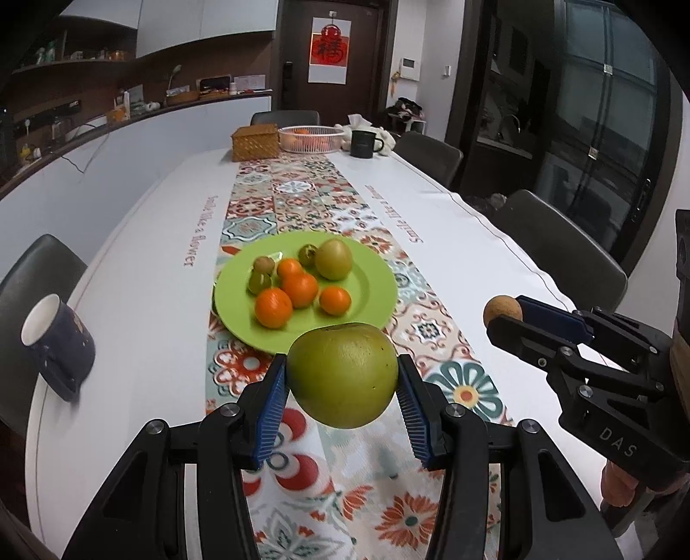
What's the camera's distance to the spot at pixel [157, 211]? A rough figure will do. Estimated at 48 cm.
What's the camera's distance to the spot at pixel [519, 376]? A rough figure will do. Estimated at 25 cm.
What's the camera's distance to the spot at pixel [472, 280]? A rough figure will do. Estimated at 38 cm.
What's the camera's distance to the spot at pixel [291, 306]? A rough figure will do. Estimated at 27 cm.
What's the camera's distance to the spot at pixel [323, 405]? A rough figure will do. Estimated at 9 cm.
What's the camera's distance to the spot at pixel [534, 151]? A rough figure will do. Estimated at 102 cm.
